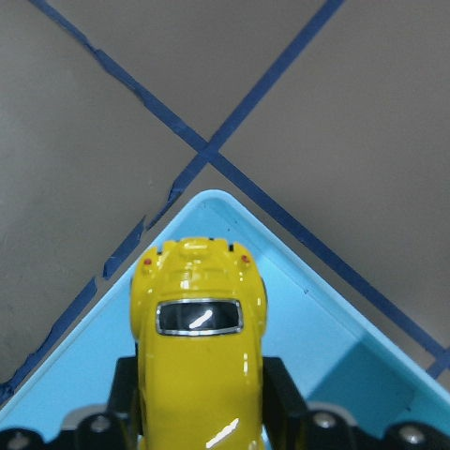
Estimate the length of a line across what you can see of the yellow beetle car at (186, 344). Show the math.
Actual size ≈ 4.1 cm
Opposite edges: (137, 344), (260, 344)
Size in pixels = 260 − 137 = 123 px
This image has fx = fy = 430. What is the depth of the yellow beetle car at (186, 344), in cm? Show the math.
Distance = focal length × actual size ÷ size in pixels = 430 × 4.1 ÷ 123 = 14.3 cm
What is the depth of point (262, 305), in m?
0.15
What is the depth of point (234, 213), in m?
0.27
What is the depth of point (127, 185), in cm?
31.1
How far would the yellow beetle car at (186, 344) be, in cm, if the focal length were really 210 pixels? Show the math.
Distance = focal length × actual size ÷ size in pixels = 210 × 4.1 ÷ 123 = 7.0 cm
